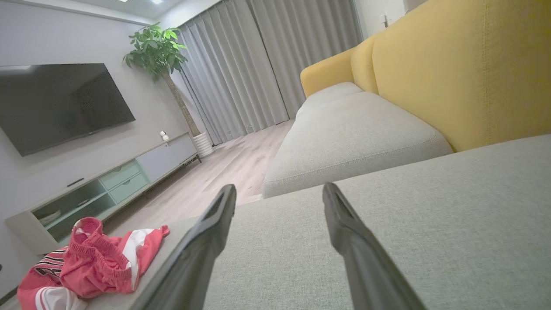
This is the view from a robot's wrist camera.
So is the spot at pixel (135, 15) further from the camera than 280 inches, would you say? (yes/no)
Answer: No.
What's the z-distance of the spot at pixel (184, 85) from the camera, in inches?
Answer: Around 159.6 inches.
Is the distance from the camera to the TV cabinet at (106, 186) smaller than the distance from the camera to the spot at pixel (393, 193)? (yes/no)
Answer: No.
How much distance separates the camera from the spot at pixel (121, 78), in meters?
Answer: Around 2.837 meters.
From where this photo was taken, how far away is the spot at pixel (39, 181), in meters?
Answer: Around 1.748 meters.
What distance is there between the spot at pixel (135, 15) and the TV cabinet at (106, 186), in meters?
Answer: Around 2.863 meters.
